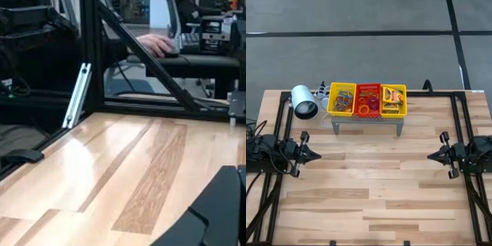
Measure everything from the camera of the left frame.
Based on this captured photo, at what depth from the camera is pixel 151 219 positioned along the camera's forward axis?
426mm

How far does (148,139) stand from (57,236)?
11.60 inches

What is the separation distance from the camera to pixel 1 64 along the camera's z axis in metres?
0.890

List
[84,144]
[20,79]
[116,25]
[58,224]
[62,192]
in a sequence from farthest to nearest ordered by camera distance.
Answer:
[20,79] → [116,25] → [84,144] → [62,192] → [58,224]

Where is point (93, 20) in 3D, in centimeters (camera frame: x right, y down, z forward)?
(-5.7, -21.1, 76.2)

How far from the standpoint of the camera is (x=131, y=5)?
4.726 metres

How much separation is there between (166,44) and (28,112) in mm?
464

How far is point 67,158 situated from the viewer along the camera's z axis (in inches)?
23.62

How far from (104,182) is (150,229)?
129 millimetres

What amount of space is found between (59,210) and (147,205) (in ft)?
0.342

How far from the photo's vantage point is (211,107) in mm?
778

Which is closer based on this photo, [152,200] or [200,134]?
[152,200]

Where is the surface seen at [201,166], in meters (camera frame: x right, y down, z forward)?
(0.123, 0.068, 0.551)

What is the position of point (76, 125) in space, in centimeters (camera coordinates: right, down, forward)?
(-8.7, 0.4, 74.7)

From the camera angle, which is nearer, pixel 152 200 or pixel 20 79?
pixel 152 200

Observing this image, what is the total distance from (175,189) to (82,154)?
187 millimetres

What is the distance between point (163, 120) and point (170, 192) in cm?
29.9

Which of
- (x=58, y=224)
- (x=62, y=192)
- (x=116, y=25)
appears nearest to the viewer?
(x=58, y=224)

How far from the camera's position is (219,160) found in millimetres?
565

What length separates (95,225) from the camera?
1.389 feet

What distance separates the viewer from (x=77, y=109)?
758 millimetres

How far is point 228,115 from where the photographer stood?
73.1 cm

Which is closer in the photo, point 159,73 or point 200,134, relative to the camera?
point 200,134
